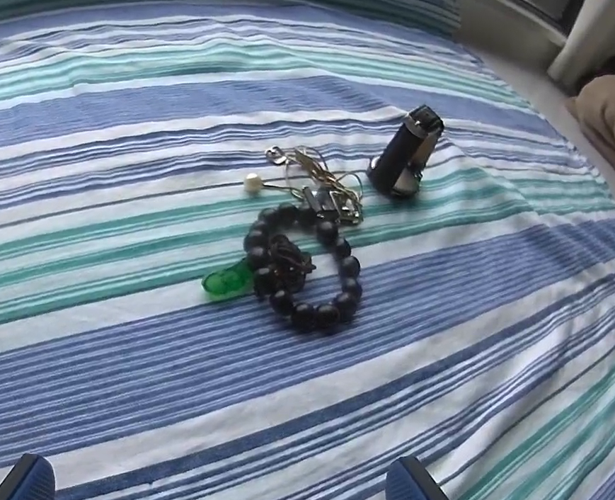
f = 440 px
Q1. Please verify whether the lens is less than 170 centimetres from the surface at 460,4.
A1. Yes.

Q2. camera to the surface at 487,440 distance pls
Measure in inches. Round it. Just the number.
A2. 8

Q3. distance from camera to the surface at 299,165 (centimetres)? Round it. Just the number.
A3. 30

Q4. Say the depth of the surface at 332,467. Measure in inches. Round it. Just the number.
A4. 7

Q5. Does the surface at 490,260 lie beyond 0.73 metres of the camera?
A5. No.

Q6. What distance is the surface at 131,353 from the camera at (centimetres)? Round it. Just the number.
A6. 18

